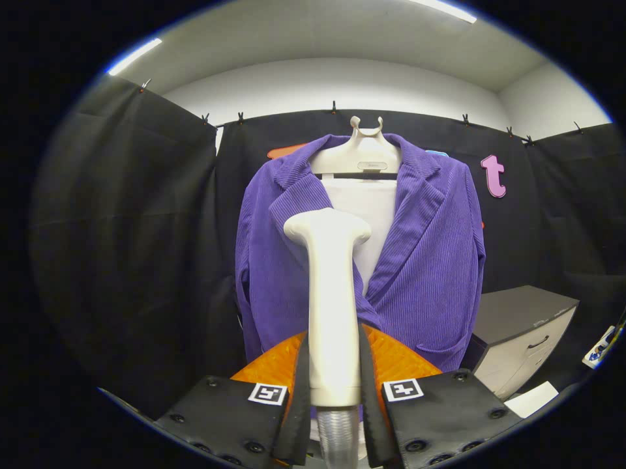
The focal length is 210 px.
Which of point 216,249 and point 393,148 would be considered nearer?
point 393,148

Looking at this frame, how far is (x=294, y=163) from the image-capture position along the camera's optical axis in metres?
0.334

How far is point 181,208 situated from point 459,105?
199.7cm

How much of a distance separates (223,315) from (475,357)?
1092 millimetres

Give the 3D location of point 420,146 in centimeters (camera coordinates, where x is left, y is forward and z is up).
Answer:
(-57.1, 97.4, 56.5)

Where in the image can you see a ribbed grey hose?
(338, 433)

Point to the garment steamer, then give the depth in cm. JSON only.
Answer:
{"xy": [331, 292], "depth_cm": 12.9}

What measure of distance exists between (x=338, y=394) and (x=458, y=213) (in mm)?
358

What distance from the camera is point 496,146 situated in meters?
0.885

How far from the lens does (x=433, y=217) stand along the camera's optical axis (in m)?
0.303

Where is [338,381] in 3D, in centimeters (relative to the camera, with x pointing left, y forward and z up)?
(-1.0, 7.8, -8.1)

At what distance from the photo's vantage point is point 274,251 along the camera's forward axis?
1.055 feet

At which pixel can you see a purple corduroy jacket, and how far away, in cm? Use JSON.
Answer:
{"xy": [429, 260], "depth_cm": 29.8}

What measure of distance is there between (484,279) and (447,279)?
0.972 meters

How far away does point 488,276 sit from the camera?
0.884 meters

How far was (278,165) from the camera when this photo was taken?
36.8 cm

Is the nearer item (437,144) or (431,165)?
(431,165)

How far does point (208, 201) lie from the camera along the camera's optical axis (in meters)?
1.033

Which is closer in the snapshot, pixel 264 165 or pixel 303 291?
pixel 303 291

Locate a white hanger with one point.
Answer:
(364, 153)

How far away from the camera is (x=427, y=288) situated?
0.292 meters
